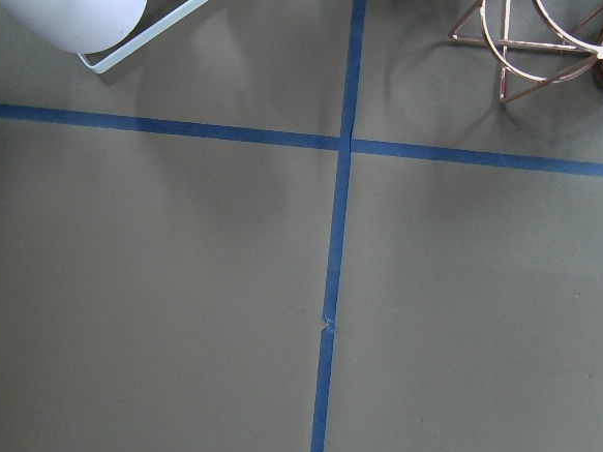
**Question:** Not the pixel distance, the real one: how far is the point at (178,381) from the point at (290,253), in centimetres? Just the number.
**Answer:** 12.7

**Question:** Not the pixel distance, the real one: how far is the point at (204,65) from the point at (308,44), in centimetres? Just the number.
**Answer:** 7.8

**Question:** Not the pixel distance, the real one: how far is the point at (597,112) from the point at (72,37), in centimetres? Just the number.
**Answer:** 36.5

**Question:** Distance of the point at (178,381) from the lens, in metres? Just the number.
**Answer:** 0.357

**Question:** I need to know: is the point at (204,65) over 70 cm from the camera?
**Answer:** No

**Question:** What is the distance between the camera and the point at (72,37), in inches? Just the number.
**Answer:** 10.2

